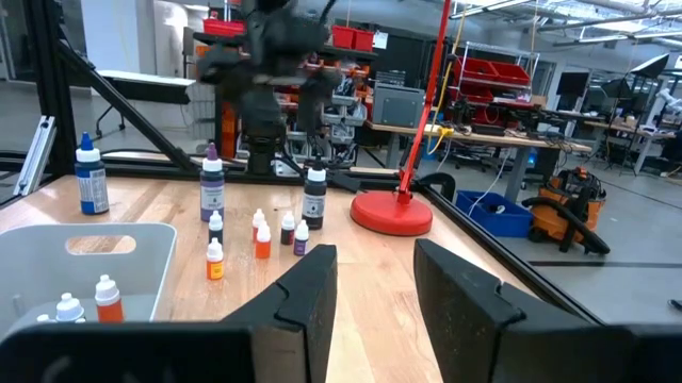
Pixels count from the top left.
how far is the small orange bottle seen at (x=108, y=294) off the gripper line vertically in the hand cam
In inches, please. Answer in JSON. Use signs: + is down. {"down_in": 5.1}
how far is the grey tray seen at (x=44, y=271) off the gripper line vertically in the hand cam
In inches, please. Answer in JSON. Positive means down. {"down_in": 4.8}
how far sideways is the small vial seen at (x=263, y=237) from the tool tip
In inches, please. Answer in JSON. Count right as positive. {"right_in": -4.4}
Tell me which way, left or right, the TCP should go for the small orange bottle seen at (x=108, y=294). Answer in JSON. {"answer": "left"}
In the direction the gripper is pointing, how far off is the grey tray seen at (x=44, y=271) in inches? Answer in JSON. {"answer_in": 6.9}
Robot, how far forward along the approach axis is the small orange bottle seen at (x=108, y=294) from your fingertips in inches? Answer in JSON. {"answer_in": 5.9}
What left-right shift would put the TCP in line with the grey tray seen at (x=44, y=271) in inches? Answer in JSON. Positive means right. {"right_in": -11.4}
